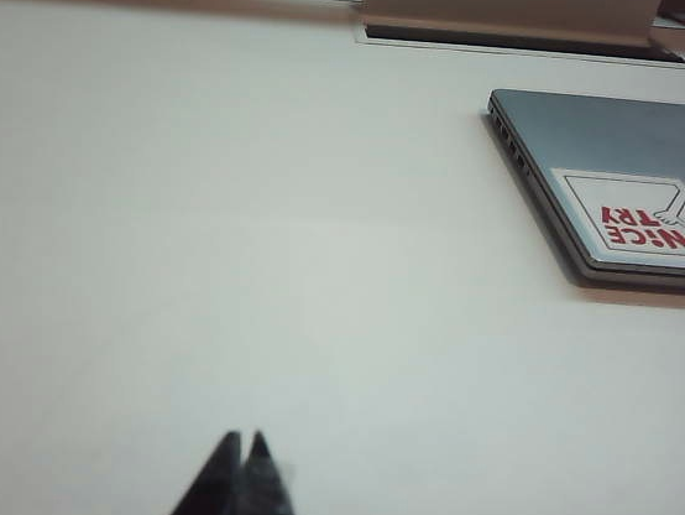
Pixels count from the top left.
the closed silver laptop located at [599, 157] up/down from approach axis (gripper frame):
Down: 2.8 in
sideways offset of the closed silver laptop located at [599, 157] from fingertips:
Right: 8.6 in
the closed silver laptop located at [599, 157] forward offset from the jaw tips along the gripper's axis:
12.2 in
